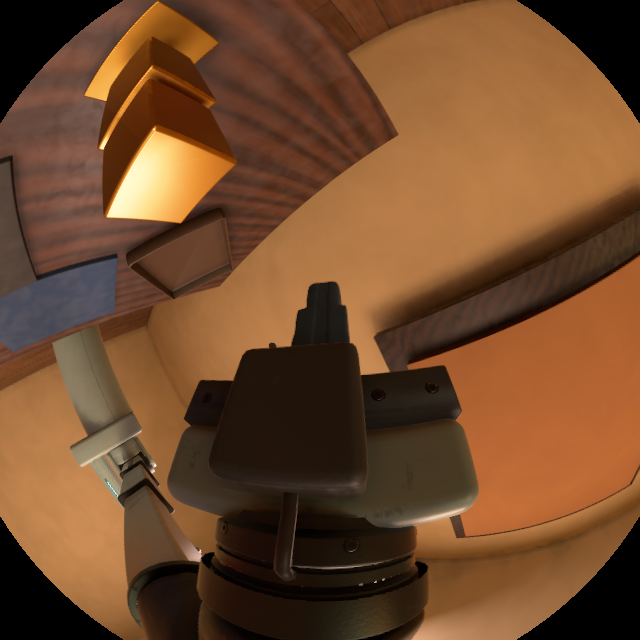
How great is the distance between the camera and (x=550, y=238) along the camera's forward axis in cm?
34.3

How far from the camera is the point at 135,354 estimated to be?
182.8cm

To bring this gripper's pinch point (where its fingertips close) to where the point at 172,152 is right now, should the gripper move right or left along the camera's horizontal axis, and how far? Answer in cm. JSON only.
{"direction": "left", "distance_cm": 5.6}

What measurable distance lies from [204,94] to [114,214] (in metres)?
0.08

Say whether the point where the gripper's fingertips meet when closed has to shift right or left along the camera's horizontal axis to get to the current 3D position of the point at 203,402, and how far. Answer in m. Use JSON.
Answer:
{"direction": "left", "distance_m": 0.047}

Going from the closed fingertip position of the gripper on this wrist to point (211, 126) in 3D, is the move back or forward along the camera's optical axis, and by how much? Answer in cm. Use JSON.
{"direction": "back", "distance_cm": 8.9}

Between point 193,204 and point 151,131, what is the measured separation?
4.9 cm

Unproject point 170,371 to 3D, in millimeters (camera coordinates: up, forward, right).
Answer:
(-539, 1969, -1565)

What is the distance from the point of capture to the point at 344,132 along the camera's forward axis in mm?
349

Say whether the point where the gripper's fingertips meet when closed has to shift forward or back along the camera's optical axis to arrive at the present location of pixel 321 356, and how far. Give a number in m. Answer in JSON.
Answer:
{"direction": "back", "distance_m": 0.104}

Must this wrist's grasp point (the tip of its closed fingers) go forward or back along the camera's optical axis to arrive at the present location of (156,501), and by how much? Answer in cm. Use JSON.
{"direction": "forward", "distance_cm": 2.1}

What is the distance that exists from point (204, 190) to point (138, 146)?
1.66 inches

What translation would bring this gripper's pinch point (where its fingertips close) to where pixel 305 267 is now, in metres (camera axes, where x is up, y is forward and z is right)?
(0.166, 0.606, -0.054)

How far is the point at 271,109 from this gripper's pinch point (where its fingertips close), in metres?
0.32

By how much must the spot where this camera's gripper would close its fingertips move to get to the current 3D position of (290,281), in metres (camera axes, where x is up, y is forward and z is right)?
(0.126, 0.657, -0.112)

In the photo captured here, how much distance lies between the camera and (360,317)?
0.71 m

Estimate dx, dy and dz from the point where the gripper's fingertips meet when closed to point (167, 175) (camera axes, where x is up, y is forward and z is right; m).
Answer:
(0.040, -0.098, -0.062)

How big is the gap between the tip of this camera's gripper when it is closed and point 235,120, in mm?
307

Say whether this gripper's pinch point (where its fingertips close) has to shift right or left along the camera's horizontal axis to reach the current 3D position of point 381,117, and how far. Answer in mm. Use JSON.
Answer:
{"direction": "right", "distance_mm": 124}

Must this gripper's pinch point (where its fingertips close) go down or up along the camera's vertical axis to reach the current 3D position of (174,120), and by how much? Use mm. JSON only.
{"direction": "up", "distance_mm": 56}
